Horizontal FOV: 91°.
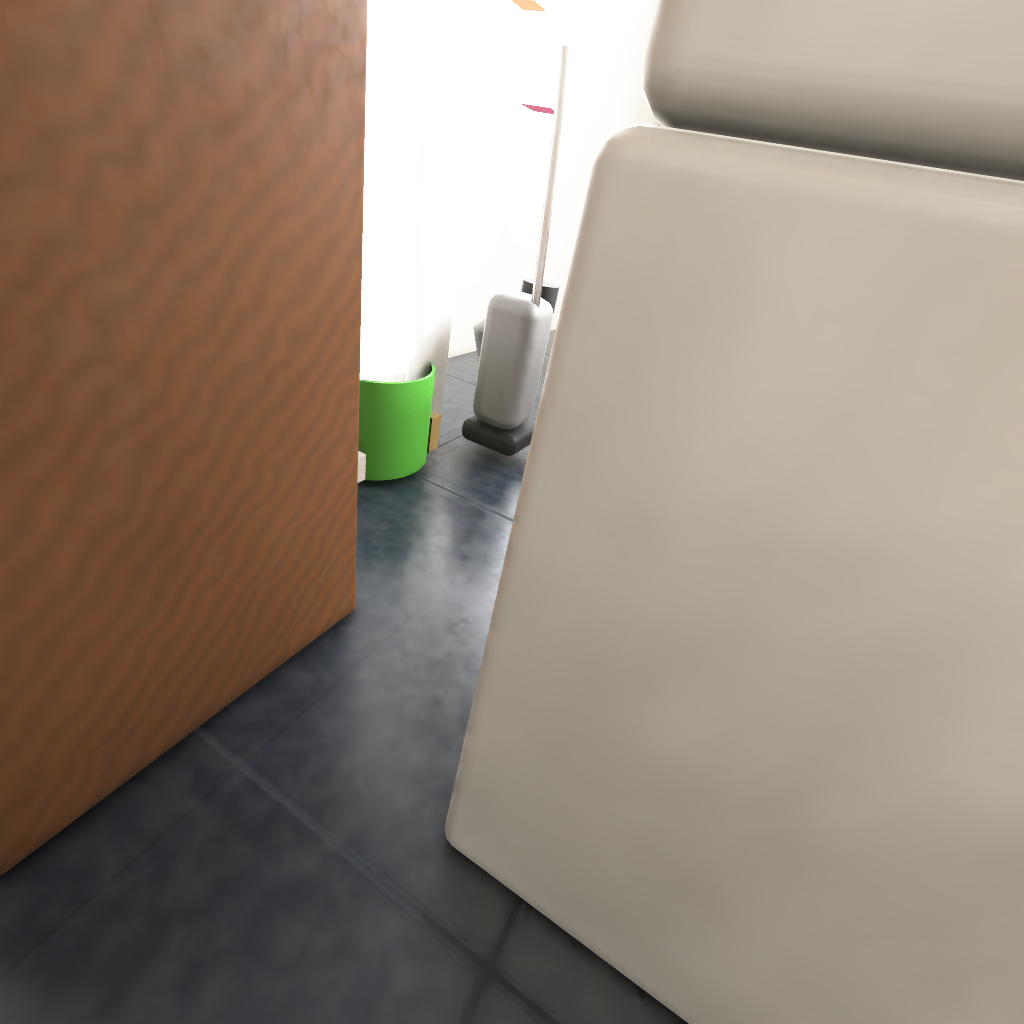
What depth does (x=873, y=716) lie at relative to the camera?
1.106ft

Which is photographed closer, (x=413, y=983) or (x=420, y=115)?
(x=413, y=983)

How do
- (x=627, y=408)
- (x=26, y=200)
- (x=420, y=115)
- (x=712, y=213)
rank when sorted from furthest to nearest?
(x=420, y=115) > (x=26, y=200) > (x=627, y=408) > (x=712, y=213)

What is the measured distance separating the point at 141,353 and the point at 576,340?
1.496 feet

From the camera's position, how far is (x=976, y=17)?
0.208 m

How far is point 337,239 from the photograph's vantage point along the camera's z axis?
25.79 inches

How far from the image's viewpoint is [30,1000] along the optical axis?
0.530 meters

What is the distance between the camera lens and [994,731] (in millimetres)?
304

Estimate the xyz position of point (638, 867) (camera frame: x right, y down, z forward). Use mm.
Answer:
(133, 373, 524)

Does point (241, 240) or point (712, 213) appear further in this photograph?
point (241, 240)

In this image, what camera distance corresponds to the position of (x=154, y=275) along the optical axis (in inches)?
19.26

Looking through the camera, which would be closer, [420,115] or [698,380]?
[698,380]

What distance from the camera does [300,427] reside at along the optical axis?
730mm

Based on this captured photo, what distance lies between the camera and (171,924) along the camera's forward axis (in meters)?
0.600

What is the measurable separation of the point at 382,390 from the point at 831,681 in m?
1.230

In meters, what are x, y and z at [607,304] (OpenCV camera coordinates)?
(0.060, -0.131, 0.315)

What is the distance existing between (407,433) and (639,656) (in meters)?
1.174

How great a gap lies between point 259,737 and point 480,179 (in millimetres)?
2460

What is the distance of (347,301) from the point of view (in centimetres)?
71.1

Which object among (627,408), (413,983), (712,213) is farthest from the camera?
(413,983)

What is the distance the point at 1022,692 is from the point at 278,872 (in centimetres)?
80.3

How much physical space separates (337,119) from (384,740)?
2.899 feet

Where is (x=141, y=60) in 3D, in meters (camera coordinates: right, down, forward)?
(-0.310, -0.377, 0.418)
